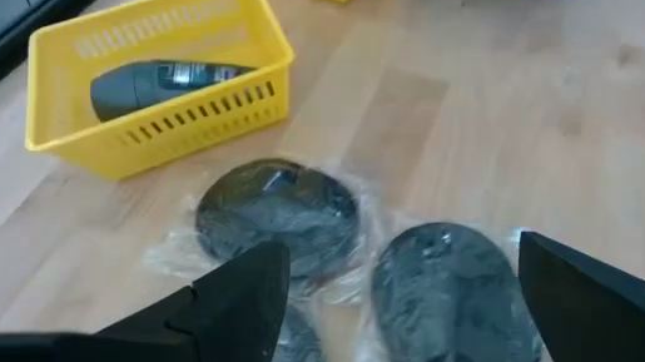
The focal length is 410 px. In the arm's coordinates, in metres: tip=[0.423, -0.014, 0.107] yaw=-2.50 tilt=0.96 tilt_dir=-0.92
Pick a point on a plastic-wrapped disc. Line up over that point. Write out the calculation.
Plastic-wrapped disc: at (459, 335)
Going straight down, the gripper lands at: (390, 342)
Offset right in the image ≈ 0.034 m
Offset up in the image ≈ 0.003 m
Image right, in the arm's axes = (cos(yaw), sin(yaw)) = (cos(-2.50), sin(-2.50)) = (-0.801, -0.598)
Image up, in the arm's axes = (-sin(yaw), cos(yaw)) = (0.598, -0.801)
Move = offset right × image right + offset up × image up = 0.034 × (-0.801, -0.598) + 0.003 × (0.598, -0.801) = (-0.025, -0.023) m
New position = tip + move = (0.423, -0.014) + (-0.025, -0.023) = (0.398, -0.037) m
Distance to move = √((-0.025)² + (-0.023)²) = 0.034 m
Already lined up (within 0.02 m)? 0.034 ≥ 0.02, so no
